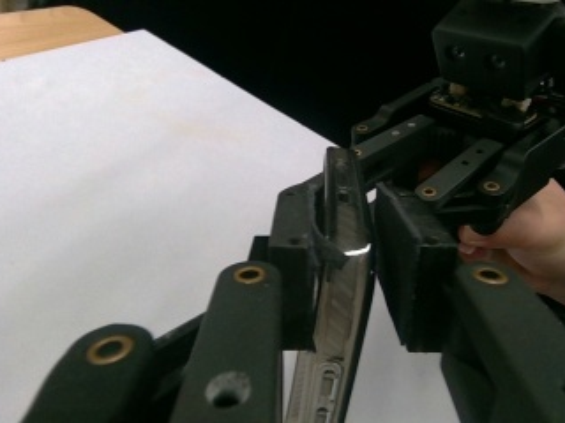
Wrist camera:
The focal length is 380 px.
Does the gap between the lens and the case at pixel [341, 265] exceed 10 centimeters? No.
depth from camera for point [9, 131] 31.4 centimeters.
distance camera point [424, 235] 7.7 centimeters.
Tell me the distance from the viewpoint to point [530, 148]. 14.1 centimeters.
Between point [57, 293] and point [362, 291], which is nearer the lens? Point [362, 291].
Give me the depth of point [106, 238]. 27.9 centimeters.
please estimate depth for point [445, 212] 13.6 centimeters.
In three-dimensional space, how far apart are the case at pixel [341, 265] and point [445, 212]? 7.4 centimeters.
